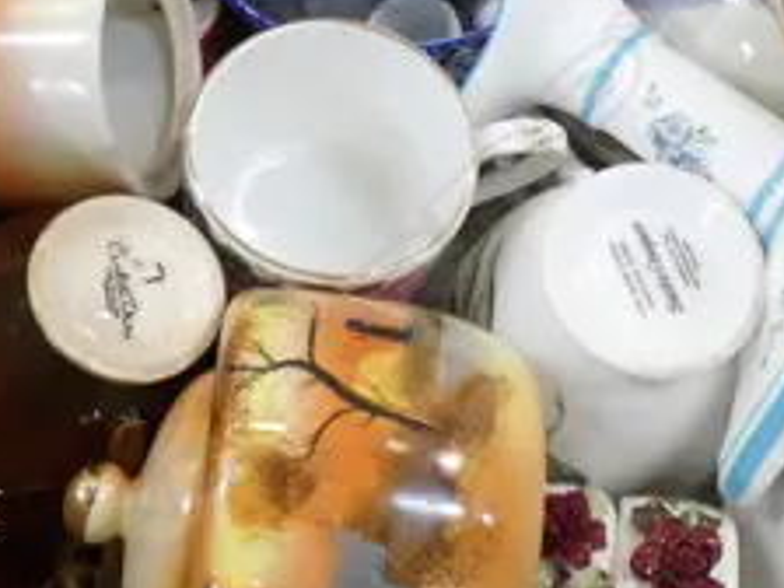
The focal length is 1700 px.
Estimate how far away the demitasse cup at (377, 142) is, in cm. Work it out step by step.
Edges: (184, 158), (571, 158)
True size ≈ 11.9 cm
Size in pixels = 571 - 184 = 387 px
Depth = focal length × true size / size in pixels = 1700 × 11.9 / 387 = 52.3 cm
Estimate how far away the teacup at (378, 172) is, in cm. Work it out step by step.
Edges: (183, 156), (572, 156)
True size ≈ 12.0 cm
Size in pixels = 572 - 183 = 389 px
Depth = focal length × true size / size in pixels = 1700 × 12.0 / 389 = 52.4 cm
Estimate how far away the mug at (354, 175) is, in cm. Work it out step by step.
Edges: (183, 157), (572, 157)
True size ≈ 12.0 cm
Size in pixels = 572 - 183 = 389 px
Depth = focal length × true size / size in pixels = 1700 × 12.0 / 389 = 52.4 cm
